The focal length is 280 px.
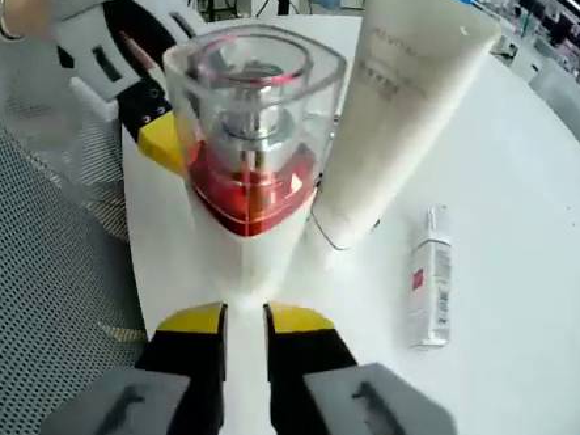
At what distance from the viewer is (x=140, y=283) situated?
0.18m

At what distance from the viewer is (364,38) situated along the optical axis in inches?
3.64

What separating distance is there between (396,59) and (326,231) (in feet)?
0.38

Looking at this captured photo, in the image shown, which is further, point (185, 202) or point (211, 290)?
point (185, 202)

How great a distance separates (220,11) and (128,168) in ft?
8.54

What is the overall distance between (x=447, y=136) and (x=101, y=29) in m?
0.40

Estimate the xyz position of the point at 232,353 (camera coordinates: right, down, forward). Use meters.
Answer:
(-0.035, 0.092, 0.166)

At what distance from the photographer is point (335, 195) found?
150mm

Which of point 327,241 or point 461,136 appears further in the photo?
point 461,136

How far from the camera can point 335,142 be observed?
0.14 meters

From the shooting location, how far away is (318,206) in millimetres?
172

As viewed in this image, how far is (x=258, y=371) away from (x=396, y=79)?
0.18 meters

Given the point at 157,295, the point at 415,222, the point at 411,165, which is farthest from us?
the point at 415,222

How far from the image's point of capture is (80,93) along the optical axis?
92mm

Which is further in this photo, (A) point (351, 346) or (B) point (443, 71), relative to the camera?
(A) point (351, 346)

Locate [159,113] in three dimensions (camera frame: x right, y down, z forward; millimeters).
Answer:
(-61, -48, 112)

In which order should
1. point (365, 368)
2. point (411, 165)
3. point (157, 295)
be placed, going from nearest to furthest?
point (365, 368)
point (411, 165)
point (157, 295)

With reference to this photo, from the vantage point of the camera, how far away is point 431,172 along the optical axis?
28.3cm

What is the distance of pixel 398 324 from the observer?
0.19 metres

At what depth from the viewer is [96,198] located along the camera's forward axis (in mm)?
219

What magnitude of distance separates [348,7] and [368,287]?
3810mm

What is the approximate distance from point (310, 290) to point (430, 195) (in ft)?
0.54

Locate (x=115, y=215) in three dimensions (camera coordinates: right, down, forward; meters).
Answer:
(-0.161, 0.002, 0.222)
